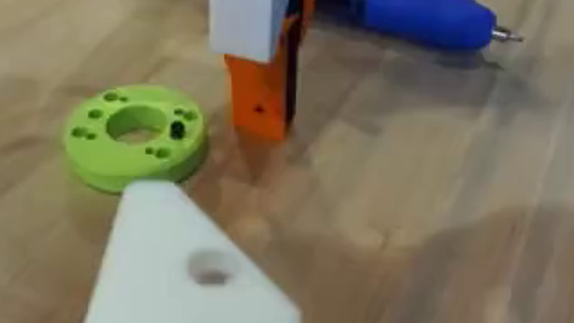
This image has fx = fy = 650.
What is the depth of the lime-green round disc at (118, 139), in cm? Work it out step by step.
Physical size ≈ 8.5 cm
Edges: (65, 149), (204, 124)
Apparent size = sqrt((204 - 65)^2 + (149 - 124)^2) = 141 px
Depth = focal length * physical size / apparent size = 650 * 8.5 / 141 = 39.2 cm
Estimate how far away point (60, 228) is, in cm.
36.8
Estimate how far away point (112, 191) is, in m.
0.390
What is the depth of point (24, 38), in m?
0.520
